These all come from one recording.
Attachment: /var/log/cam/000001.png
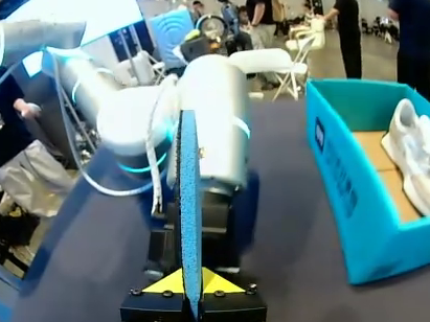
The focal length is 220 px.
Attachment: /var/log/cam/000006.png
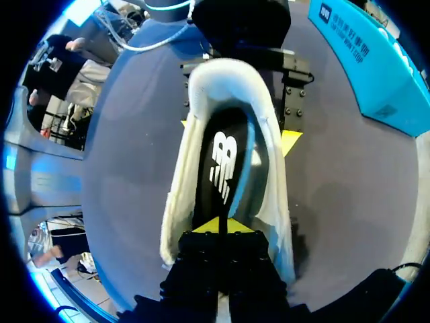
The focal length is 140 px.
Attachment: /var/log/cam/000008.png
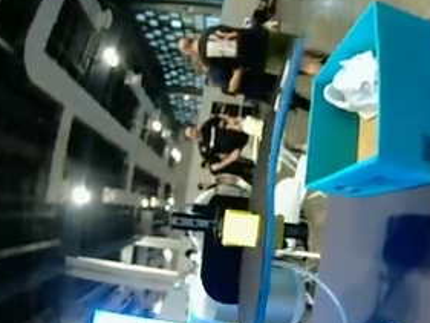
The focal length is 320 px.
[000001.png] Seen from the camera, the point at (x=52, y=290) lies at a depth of 29 cm.
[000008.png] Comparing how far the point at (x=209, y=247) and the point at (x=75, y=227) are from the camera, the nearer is the point at (x=209, y=247).
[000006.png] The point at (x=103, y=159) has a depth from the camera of 22 cm.
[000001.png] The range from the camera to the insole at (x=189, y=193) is 9 cm.
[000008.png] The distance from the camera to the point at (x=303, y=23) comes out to 537 cm.
